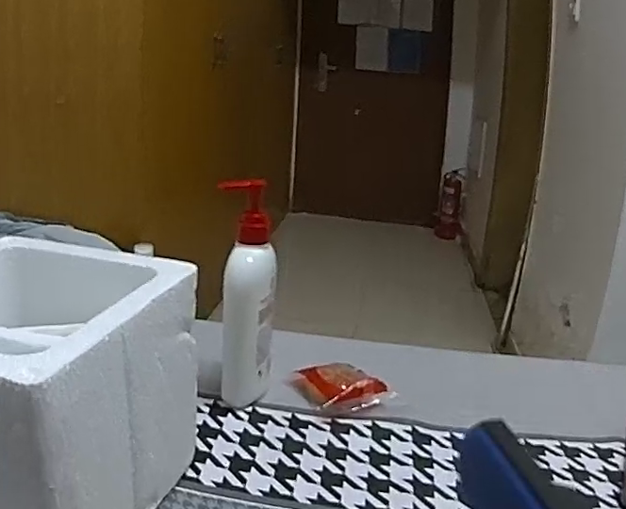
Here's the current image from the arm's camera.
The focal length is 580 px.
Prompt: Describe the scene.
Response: A white bottle with a red pump top and a small red and clear packet sit on a light surface with a black and white houndstooth mat, next to a white foam box. A dark blue and black object pokes in at the lower right. Behind them, a tiled floor leads to a dark brown door with papers on it and a red fire extinguisher beside it.

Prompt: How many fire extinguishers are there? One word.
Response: One

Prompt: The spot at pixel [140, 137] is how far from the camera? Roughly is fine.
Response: That's 150 centimetres.

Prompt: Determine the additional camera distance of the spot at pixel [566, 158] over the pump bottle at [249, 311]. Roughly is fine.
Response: Roughly 128 centimetres farther from the camera.

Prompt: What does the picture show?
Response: A tabletop with a foam box, a pump bottle and a small packet, with a hallway and a closed door in the background.

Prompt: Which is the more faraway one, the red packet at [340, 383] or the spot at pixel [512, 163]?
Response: I think the spot at pixel [512, 163].

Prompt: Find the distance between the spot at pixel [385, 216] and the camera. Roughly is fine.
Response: Looks like 405 centimetres.

